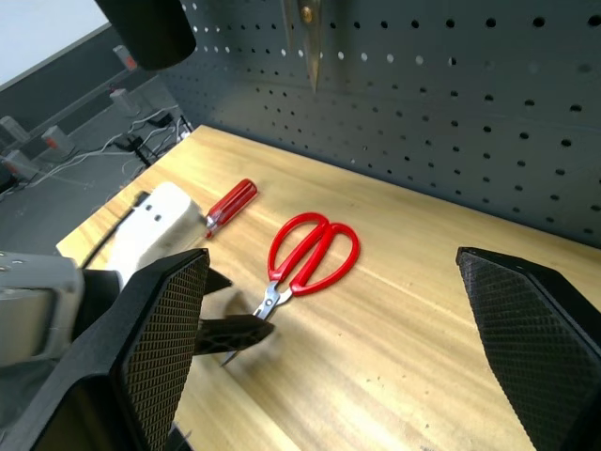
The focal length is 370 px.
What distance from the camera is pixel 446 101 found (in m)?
0.265

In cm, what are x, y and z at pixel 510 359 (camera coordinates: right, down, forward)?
(4.7, 3.0, 8.0)

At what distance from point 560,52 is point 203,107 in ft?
1.641

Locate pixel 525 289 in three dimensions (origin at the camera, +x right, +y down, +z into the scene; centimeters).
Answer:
(4.7, 1.3, 7.5)

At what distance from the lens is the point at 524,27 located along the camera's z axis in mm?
196

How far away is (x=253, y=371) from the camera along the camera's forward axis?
30.1 cm

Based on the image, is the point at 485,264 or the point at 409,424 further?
the point at 409,424

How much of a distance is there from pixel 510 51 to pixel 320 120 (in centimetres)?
21.2

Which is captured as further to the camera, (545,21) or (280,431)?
(280,431)

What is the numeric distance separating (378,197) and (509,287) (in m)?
0.304

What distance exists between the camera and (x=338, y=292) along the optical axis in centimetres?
32.1

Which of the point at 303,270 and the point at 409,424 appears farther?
the point at 303,270

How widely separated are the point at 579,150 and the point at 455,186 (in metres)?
0.104

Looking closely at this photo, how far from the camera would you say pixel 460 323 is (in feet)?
0.876

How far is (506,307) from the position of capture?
81 mm

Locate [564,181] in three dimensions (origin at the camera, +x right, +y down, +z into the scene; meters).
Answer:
(0.181, -0.028, 0.246)

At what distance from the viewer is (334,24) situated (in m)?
0.295

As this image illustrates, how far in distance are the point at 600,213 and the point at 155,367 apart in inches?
11.64

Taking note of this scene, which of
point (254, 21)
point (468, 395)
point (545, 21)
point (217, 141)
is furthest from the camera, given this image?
point (217, 141)

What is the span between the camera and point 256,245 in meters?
0.398

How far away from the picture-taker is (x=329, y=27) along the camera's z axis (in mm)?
293

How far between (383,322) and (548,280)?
0.226 m

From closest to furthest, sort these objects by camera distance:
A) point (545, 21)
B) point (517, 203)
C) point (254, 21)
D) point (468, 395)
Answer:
point (545, 21) < point (468, 395) < point (517, 203) < point (254, 21)
